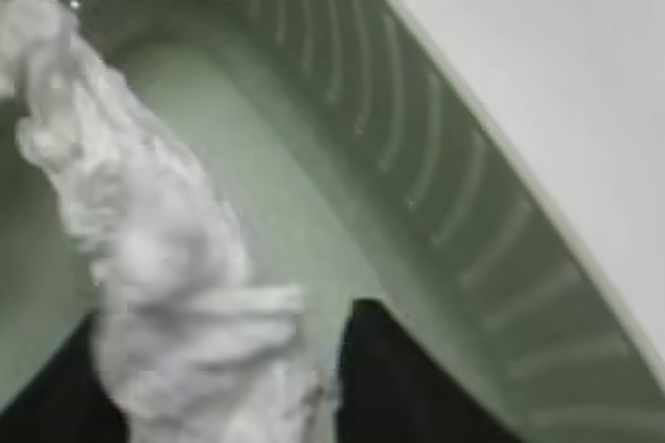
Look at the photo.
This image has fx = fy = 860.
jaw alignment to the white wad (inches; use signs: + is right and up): [-0.2, 0.4]
